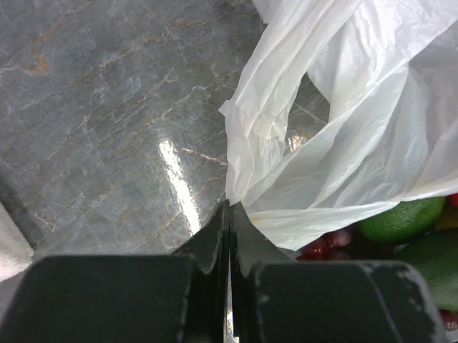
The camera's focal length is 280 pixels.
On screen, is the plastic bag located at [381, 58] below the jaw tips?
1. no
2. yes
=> 1.
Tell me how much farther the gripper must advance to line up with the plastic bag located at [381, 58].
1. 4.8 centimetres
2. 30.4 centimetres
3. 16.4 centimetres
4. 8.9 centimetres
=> 4.
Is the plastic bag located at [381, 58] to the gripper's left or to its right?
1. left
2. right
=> 2.
